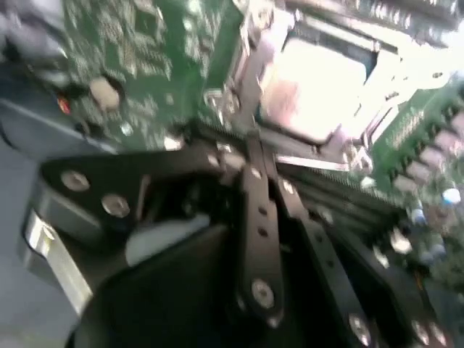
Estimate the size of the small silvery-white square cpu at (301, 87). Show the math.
Actual size ≈ 4.8 cm
Edges: (264, 72), (356, 110)
Apparent size = √((356 − 264)² + (110 − 72)²) = 100 px
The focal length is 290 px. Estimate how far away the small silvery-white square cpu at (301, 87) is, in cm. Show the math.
Distance from the camera = focal length × actual size / apparent size = 290 × 4.8 / 100 = 13.9 cm
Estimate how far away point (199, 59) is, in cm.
15.3
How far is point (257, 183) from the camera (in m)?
0.108
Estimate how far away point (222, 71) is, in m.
0.154
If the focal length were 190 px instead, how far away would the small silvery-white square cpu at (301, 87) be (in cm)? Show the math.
Distance from the camera = focal length × actual size / apparent size = 190 × 4.8 / 100 = 9.1 cm
